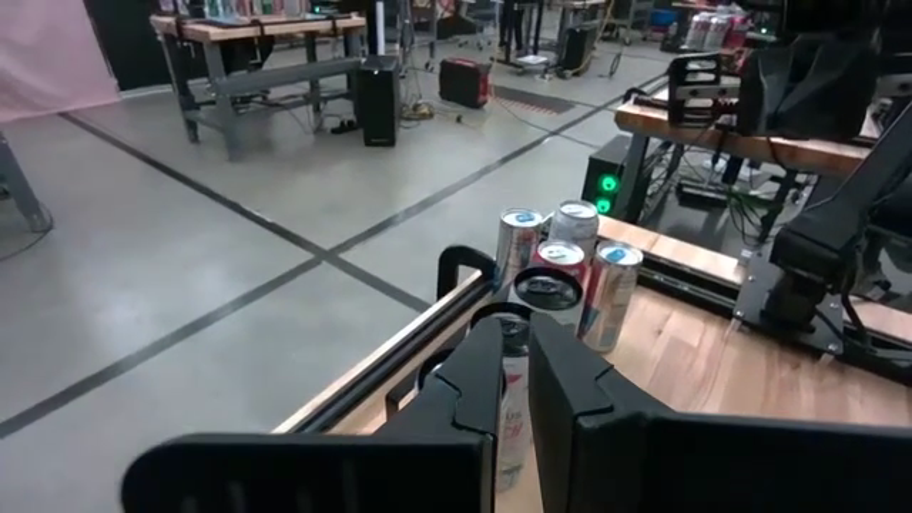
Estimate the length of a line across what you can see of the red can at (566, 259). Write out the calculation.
Real size ≈ 6.2 cm
Edge pixels: (538, 246), (586, 269)
Size in the image = √((586 − 538)² + (269 − 246)²) = 53 px
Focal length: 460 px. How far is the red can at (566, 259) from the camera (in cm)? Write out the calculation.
Depth = focal length × real size / size in the image = 460 × 6.2 / 53 = 53.8 cm
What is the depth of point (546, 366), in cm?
7.9
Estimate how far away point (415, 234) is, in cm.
253.3
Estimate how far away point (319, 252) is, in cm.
231.0
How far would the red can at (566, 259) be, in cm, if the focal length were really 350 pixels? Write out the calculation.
Depth = focal length × real size / size in the image = 350 × 6.2 / 53 = 40.9 cm
